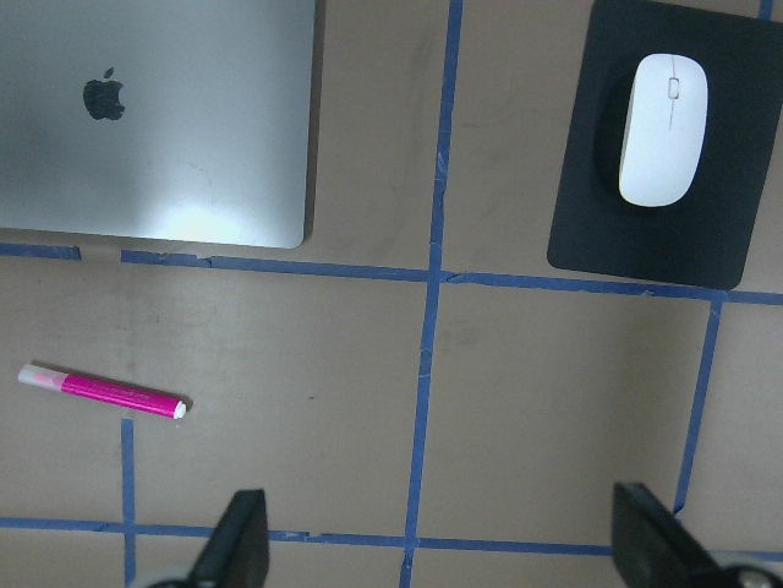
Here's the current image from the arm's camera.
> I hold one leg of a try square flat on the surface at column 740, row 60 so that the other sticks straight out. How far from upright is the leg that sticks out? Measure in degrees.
approx. 0 degrees
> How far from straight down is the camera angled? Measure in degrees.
approx. 11 degrees
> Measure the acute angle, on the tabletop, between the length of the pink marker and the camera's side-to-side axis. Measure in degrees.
approx. 14 degrees
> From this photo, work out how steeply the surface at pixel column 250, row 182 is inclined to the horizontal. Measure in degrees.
approx. 0 degrees
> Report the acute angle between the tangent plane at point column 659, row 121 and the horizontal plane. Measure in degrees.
approx. 2 degrees
